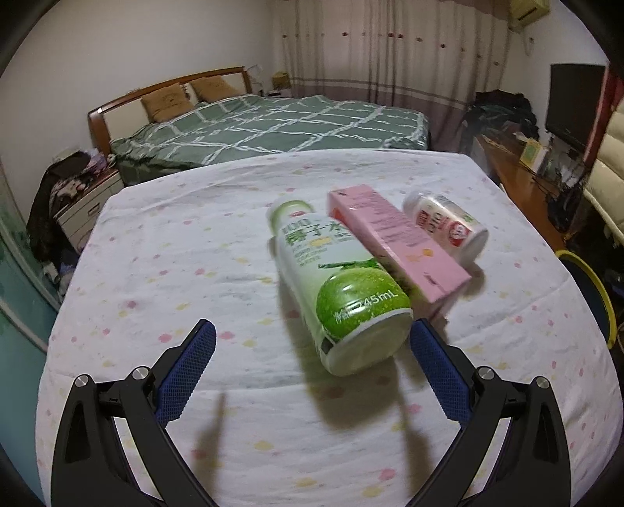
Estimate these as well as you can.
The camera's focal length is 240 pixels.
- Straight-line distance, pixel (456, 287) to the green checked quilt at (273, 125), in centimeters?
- ~139.9cm
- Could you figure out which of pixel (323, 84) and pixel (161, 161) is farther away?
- Pixel (323, 84)
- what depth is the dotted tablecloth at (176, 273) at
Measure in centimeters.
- ~19.2cm
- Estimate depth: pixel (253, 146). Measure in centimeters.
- ~94.7cm
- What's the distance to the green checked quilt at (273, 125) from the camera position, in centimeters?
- ~123.7cm
